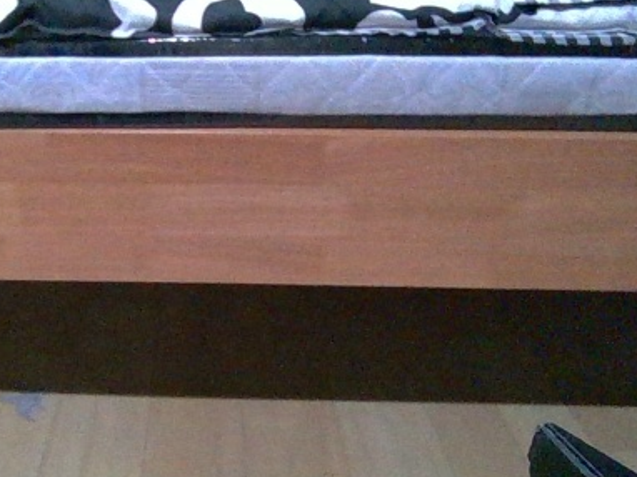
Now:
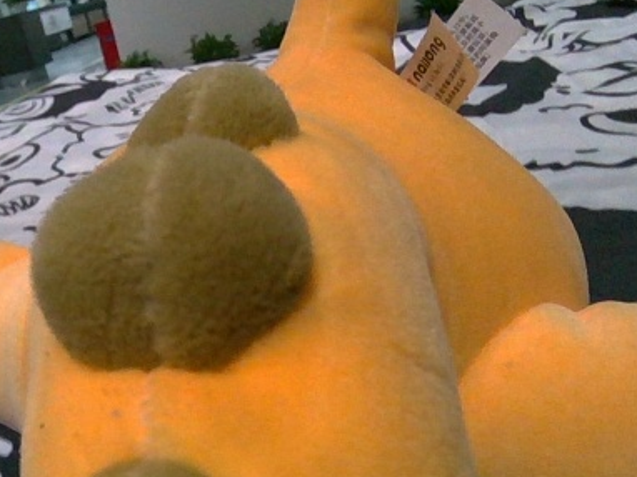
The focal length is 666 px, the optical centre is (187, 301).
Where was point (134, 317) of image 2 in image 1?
moved
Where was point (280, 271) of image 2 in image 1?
moved
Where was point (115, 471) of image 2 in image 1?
moved
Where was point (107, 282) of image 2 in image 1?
moved
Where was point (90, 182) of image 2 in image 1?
moved
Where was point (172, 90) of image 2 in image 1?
moved
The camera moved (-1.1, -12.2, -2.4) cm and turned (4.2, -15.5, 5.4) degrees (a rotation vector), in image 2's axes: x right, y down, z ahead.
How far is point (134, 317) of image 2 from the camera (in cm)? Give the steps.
In image 1: it moved, so can't triangulate
Depth ~ 5.8 cm
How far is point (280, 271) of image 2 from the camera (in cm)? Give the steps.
In image 1: it moved, so can't triangulate
Depth ~ 6.1 cm
